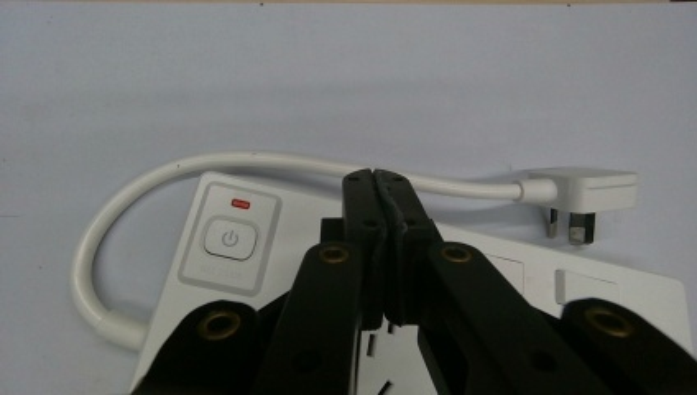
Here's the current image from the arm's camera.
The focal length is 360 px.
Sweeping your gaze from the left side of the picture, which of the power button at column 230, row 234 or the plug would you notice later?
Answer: The plug
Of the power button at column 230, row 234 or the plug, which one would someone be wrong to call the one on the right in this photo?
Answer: The power button
